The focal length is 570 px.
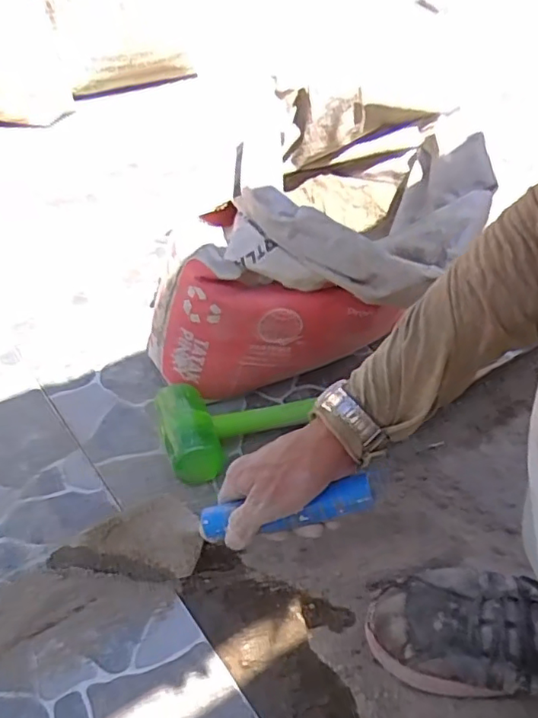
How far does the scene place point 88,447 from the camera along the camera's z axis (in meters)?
0.667

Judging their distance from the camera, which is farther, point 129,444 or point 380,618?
point 129,444

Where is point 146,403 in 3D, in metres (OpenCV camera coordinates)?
(-0.157, 0.064, 0.724)

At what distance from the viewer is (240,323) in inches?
25.07

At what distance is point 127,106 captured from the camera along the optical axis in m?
1.431

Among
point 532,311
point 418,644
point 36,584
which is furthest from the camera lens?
point 36,584

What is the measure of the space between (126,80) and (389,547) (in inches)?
48.81

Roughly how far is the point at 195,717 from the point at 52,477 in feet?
1.033

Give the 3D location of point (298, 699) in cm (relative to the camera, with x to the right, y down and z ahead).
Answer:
(2.6, 30.4, 46.6)

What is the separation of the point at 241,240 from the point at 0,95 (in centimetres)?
89.9

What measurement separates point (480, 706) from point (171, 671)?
0.892 ft

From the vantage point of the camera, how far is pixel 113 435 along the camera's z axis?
0.684 metres

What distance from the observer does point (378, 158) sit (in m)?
0.805

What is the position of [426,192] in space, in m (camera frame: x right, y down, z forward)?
(0.187, -0.189, 0.750)

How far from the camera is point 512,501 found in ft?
2.156

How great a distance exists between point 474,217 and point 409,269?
0.408 ft

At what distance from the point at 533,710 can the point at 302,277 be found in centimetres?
45.0

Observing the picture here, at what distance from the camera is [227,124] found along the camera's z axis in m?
1.713

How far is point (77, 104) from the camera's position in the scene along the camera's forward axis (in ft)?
4.486

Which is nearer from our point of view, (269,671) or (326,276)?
(269,671)

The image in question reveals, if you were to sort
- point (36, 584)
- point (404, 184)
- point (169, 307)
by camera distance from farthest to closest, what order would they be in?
point (404, 184), point (169, 307), point (36, 584)

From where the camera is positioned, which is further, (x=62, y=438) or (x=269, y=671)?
(x=62, y=438)

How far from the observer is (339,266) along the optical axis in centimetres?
58.6
